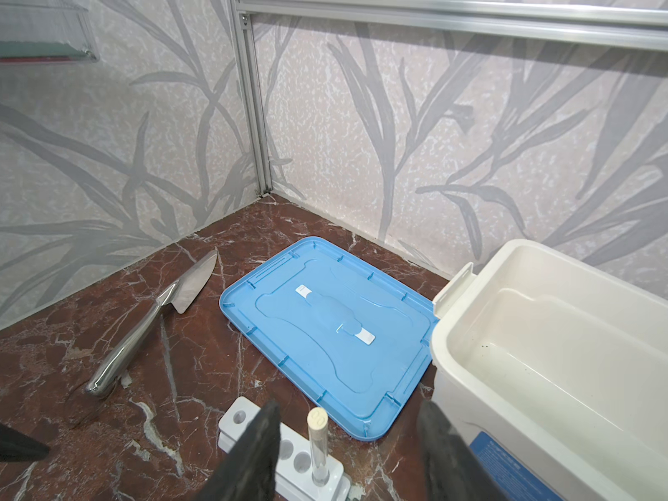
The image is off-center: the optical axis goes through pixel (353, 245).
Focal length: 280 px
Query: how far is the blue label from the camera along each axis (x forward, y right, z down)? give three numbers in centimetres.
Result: (24.5, 15.3, 19.0)
